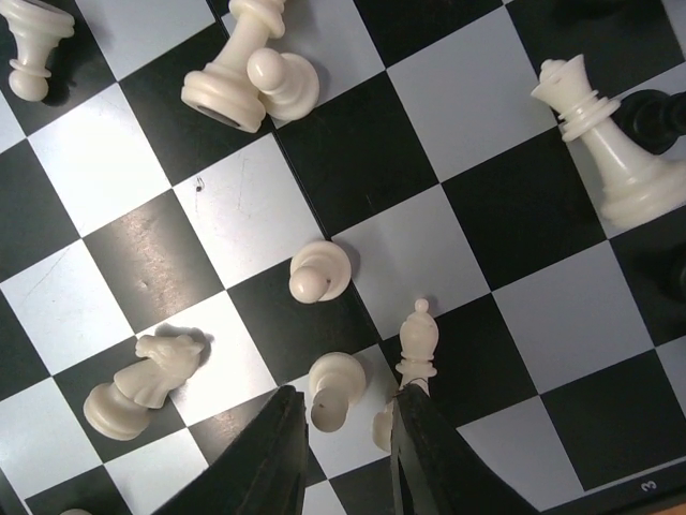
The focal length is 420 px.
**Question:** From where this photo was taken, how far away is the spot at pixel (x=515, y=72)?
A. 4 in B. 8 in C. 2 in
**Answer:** A

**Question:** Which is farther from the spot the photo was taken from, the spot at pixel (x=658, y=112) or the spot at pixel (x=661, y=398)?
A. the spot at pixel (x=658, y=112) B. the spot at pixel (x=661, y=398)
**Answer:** B

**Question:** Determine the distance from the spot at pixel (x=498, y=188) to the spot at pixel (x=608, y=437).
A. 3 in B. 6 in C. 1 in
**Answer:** A

